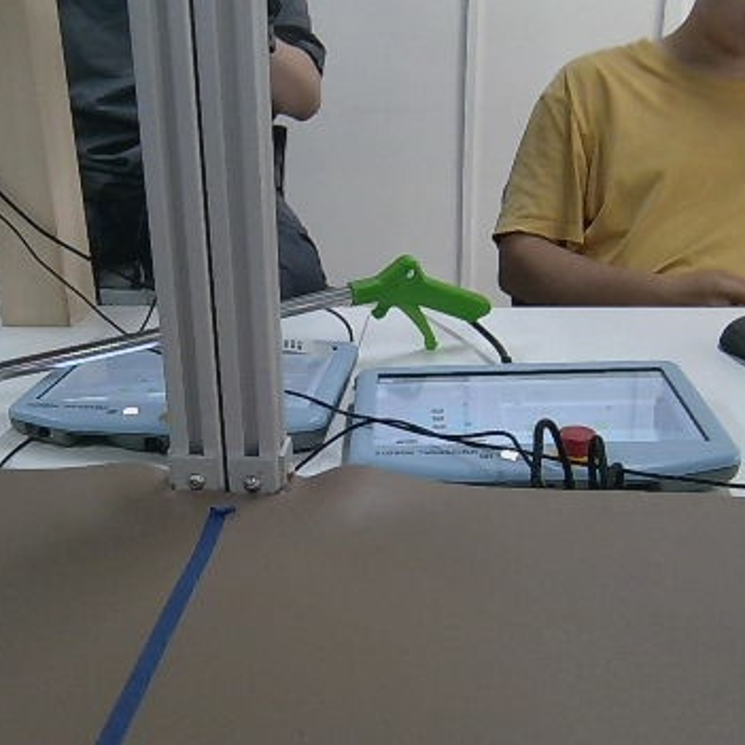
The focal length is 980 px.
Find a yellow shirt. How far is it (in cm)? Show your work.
Position in the image: (656, 168)
Edges: (690, 268), (721, 81)
Size in the image = √((721 − 690)² + (268 − 81)²) = 190 px
Real size ≈ 27.7 cm
Depth = focal length × real size ÷ size in the image = 980 × 27.7 ÷ 190 = 142.9 cm
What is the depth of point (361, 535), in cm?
52.0
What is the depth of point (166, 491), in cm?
56.8
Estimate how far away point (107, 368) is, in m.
0.976
